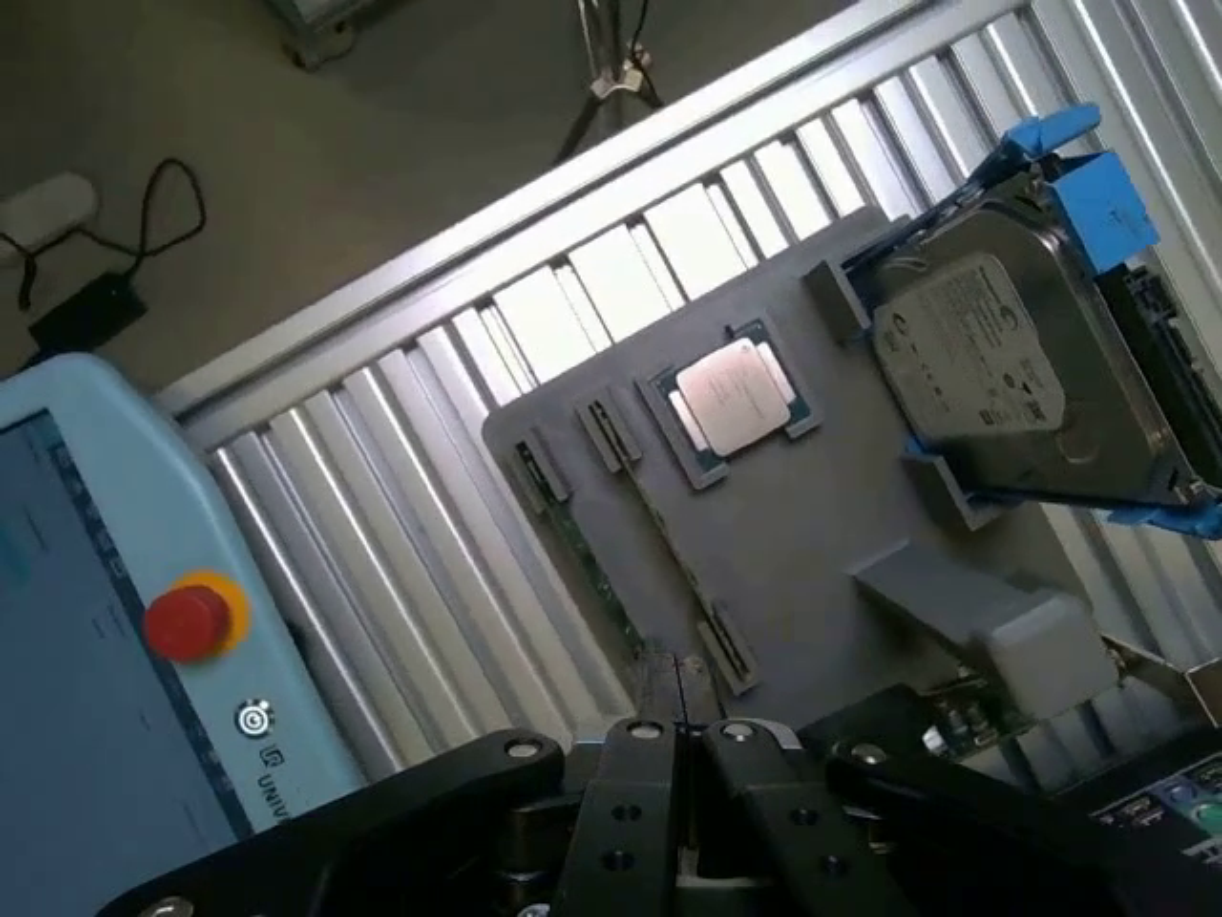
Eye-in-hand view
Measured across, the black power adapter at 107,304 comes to 94mm.
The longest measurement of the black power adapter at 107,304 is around 190mm.
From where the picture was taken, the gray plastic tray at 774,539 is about 343mm away.
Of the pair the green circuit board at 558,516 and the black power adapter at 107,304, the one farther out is the black power adapter.
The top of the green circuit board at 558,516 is 32mm above the table.
